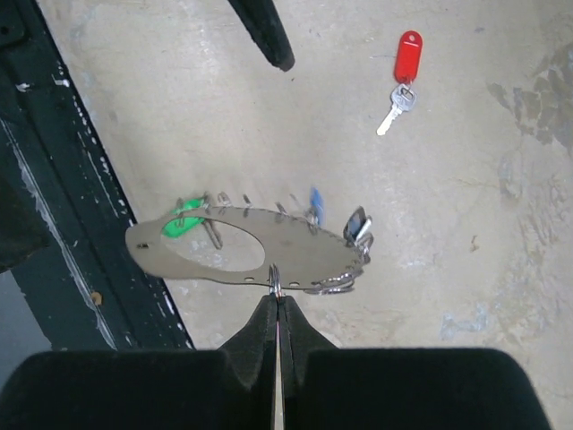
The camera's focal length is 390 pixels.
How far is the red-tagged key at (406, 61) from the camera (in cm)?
36.1
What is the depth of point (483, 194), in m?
0.40
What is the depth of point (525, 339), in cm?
42.9
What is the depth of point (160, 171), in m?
0.35
